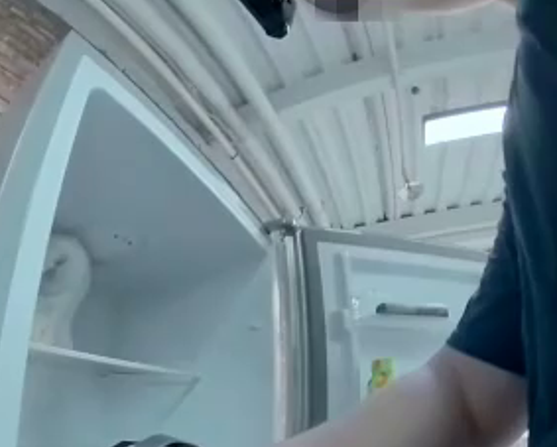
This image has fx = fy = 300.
<question>From the camera's point of view, is the point at (x=359, y=205) more than 20 feet away? Reply YES or NO.</question>
<answer>NO</answer>
<question>From this vantage point, how far off is the point at (x=258, y=193)? Use feet. Number only.</question>
<answer>7.4</answer>
<question>Need depth of the point at (x=376, y=219) from the camera. Use feet. Number only.</question>
<answer>11.1</answer>
<question>Which is closer: the point at (x=182, y=359), the point at (x=404, y=144)?</question>
<answer>point at (x=182, y=359)</answer>
